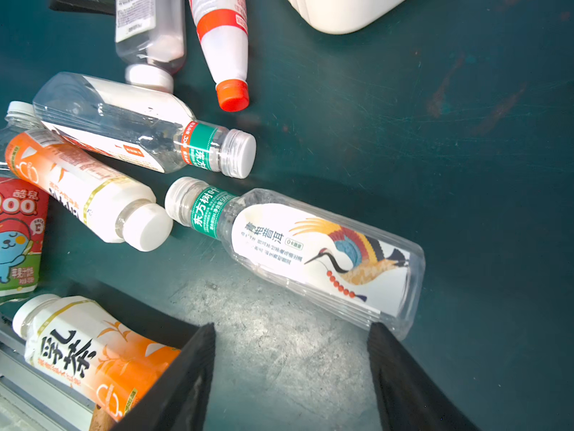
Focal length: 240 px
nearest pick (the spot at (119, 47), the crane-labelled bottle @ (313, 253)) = the crane-labelled bottle @ (313, 253)
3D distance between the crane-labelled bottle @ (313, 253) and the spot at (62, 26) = 47cm
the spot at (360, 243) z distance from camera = 16cm
